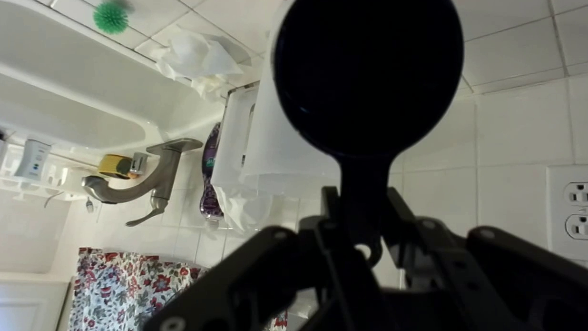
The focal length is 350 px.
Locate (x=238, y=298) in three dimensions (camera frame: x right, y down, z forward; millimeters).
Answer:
(-15, 35, 93)

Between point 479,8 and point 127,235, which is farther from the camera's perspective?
point 127,235

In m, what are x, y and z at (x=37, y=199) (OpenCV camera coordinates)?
(-1.082, 0.143, 1.486)

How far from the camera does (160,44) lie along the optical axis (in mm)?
511

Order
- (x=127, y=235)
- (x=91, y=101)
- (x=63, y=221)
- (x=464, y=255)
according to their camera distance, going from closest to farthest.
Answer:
(x=464, y=255) → (x=91, y=101) → (x=127, y=235) → (x=63, y=221)

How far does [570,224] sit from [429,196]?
176mm

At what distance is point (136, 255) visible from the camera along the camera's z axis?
36.86 inches

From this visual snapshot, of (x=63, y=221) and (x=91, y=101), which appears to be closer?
(x=91, y=101)

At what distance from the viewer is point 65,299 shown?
4.537 feet

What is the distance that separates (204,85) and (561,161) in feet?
1.662

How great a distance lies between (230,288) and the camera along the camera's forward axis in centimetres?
9.3

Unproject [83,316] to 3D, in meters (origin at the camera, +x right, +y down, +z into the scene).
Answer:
(-0.631, 0.455, 1.055)

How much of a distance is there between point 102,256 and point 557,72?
3.761 ft

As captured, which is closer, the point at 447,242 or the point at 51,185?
the point at 447,242

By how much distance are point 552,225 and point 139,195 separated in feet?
2.710

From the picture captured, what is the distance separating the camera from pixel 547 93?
0.469m

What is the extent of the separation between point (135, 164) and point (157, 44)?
678mm

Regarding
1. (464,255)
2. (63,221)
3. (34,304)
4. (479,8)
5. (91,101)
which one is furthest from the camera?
(63,221)

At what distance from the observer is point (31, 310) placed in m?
1.300

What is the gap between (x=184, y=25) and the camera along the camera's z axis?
464mm

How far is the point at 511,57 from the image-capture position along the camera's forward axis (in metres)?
0.440

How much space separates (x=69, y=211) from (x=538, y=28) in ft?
5.834

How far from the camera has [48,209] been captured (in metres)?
1.524
